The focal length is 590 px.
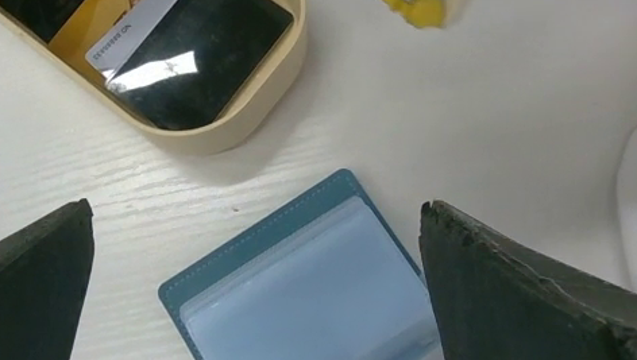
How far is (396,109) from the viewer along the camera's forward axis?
0.932ft

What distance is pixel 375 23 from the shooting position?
0.295 metres

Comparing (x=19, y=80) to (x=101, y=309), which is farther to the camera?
(x=19, y=80)

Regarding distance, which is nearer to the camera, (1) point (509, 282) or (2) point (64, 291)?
(1) point (509, 282)

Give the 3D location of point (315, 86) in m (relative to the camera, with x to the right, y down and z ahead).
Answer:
(-0.002, -0.046, 0.287)

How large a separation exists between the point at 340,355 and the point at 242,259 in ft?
0.191

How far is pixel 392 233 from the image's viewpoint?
10.49 inches

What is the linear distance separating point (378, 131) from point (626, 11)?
0.442ft

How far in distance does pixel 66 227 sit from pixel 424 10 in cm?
9.9

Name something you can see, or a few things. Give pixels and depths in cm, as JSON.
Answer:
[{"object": "tray", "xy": [231, 138], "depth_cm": 26.5}, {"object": "open card holder", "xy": [313, 321], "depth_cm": 25.2}]

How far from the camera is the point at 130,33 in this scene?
282mm

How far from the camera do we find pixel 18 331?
9.9 cm

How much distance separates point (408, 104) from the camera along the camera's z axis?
0.285 m

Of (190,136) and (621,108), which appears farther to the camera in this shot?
(621,108)

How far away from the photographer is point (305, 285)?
255 millimetres

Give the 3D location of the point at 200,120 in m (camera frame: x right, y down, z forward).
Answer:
(-0.057, -0.029, 0.274)

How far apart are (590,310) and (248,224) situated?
7.94 inches

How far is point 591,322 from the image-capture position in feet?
0.256
